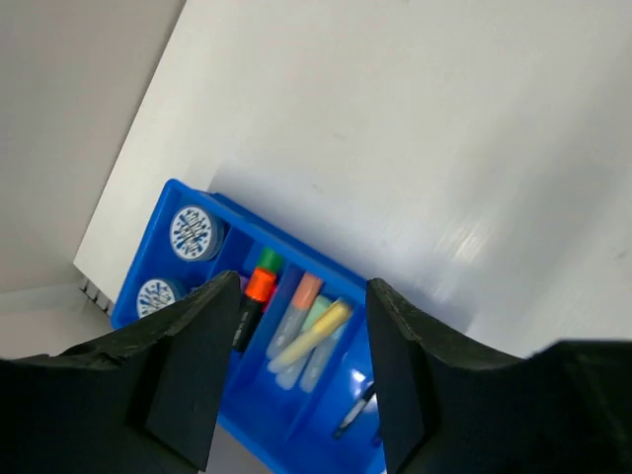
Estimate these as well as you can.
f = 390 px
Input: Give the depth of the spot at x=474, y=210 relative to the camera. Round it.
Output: 39 cm
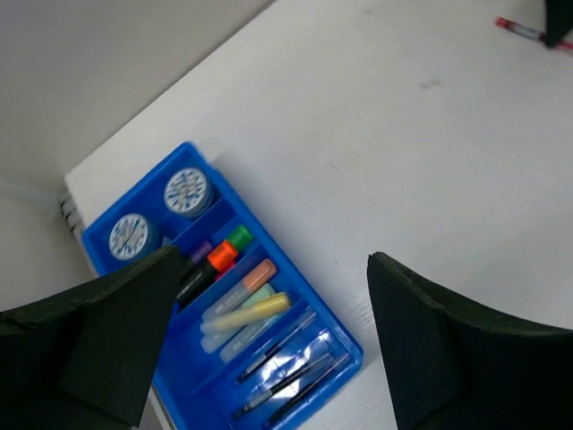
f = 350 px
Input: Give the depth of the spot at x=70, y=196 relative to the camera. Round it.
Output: 63 cm
